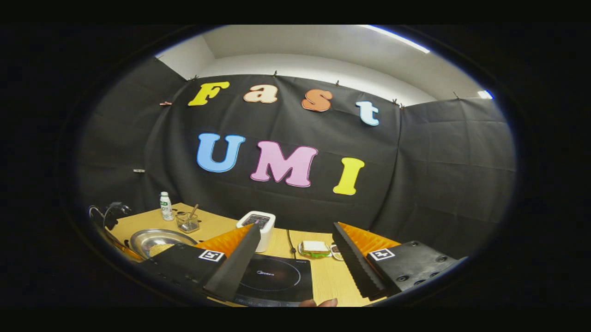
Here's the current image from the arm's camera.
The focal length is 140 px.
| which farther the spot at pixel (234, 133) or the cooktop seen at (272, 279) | the spot at pixel (234, 133) |
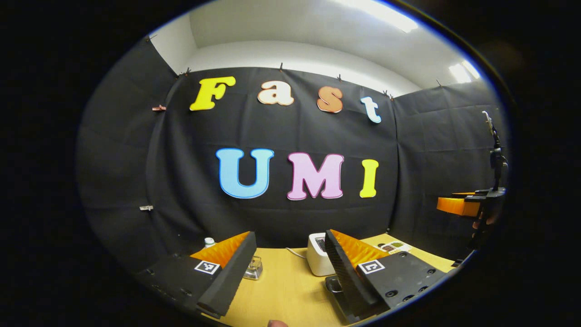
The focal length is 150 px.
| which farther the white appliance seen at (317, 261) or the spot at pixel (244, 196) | the spot at pixel (244, 196) |
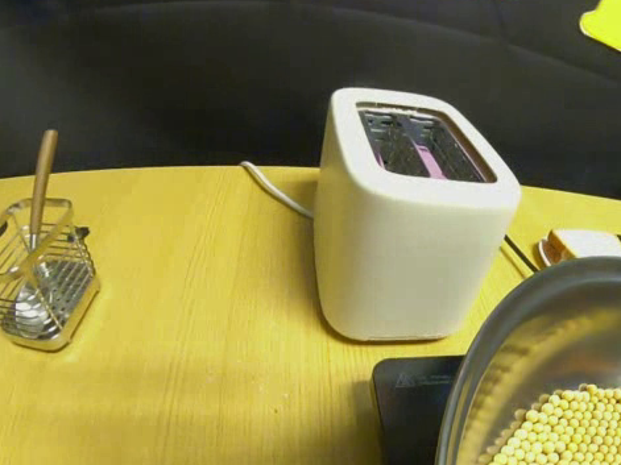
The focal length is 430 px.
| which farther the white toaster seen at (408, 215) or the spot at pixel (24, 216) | the spot at pixel (24, 216) |
